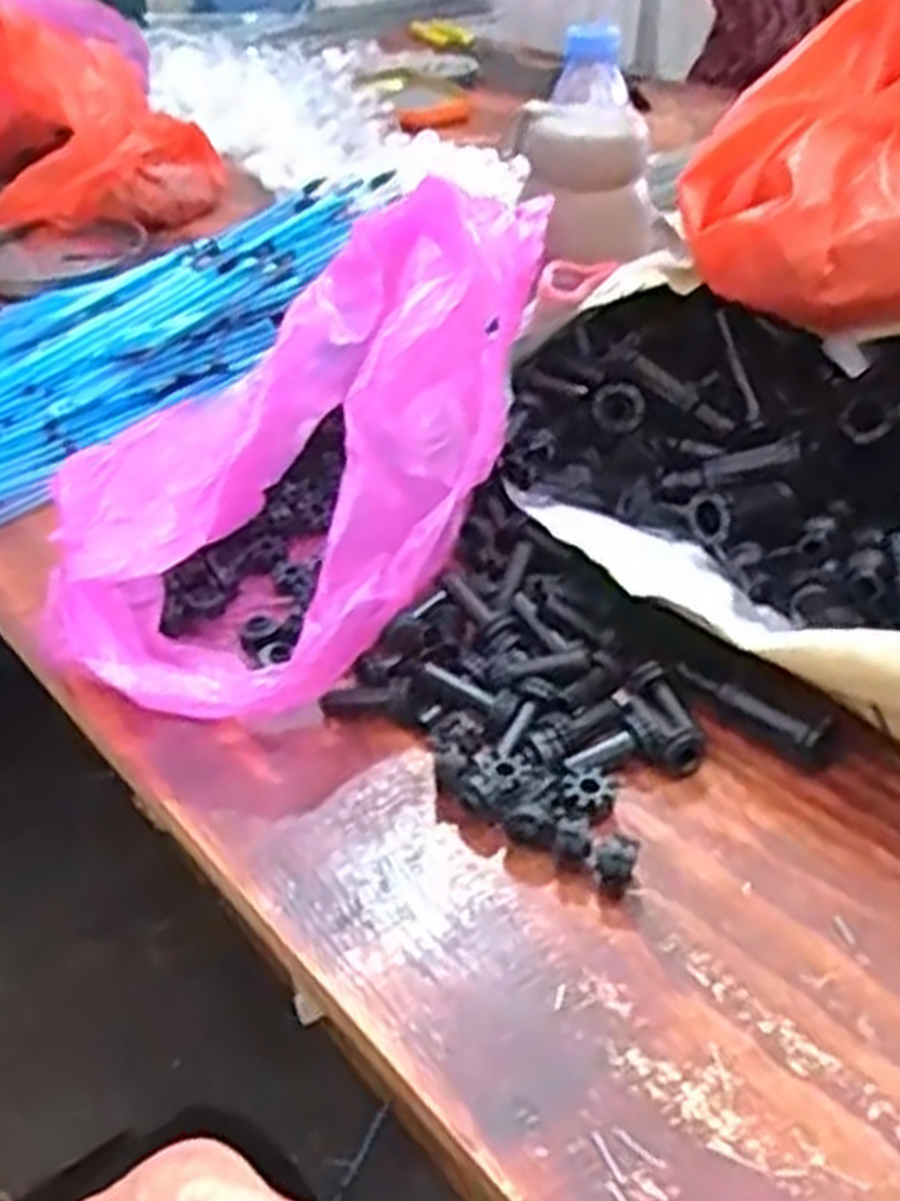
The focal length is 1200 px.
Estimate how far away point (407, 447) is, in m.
0.47
